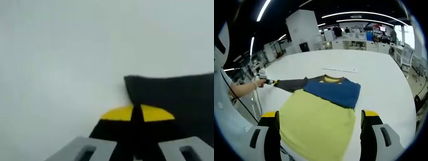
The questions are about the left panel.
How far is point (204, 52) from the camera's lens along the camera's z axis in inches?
6.30

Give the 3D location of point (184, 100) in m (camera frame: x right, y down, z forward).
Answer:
(0.079, 0.024, 0.123)

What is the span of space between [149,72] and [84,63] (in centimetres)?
8.0

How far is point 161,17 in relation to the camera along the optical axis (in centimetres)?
21.0

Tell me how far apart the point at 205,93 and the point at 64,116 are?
6.03 inches

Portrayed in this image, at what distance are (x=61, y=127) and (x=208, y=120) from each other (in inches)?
5.77

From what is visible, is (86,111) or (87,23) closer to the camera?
(86,111)

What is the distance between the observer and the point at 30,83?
155mm

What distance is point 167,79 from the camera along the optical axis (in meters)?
0.14

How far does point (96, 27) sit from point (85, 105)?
0.13 meters

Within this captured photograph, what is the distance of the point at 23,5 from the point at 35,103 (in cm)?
30.6

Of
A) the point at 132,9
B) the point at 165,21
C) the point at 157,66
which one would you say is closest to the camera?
the point at 157,66

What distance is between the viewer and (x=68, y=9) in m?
0.24

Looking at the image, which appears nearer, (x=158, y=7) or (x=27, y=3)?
(x=158, y=7)

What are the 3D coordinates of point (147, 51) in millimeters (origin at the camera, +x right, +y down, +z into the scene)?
(54, -38, 170)

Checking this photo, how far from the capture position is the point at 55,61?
0.17 m

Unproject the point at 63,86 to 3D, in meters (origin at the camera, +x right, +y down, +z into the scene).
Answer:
(-0.050, 0.008, 0.152)

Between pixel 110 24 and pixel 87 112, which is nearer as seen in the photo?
pixel 87 112

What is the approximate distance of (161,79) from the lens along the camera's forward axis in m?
0.14

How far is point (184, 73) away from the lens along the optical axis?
5.77 inches

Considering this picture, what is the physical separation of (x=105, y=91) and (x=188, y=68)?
0.353 ft

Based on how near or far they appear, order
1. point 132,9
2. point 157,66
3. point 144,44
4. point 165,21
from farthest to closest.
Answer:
1. point 132,9
2. point 165,21
3. point 144,44
4. point 157,66

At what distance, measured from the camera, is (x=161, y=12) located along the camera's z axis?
220 mm
